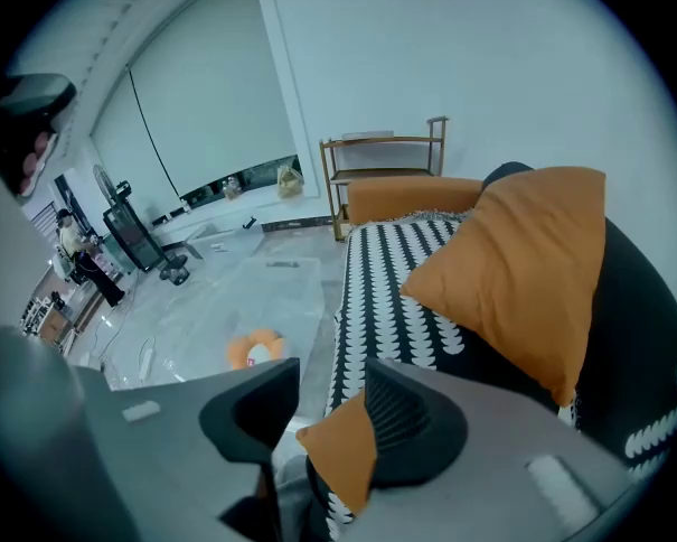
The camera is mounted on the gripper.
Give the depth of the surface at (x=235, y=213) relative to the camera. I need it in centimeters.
143.4 cm from the camera.
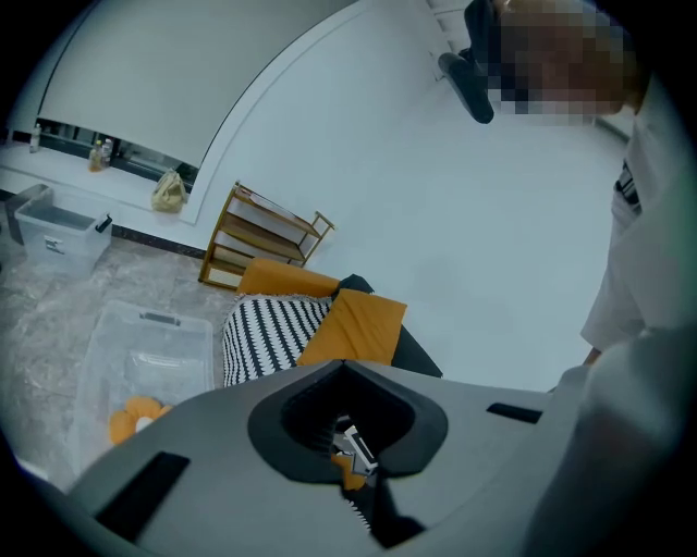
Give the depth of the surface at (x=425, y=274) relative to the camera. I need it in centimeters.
86.6 cm from the camera.
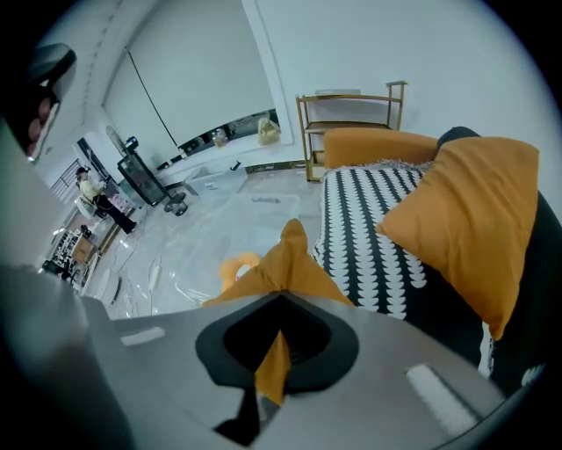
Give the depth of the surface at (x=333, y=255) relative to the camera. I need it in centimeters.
32.7 cm from the camera.
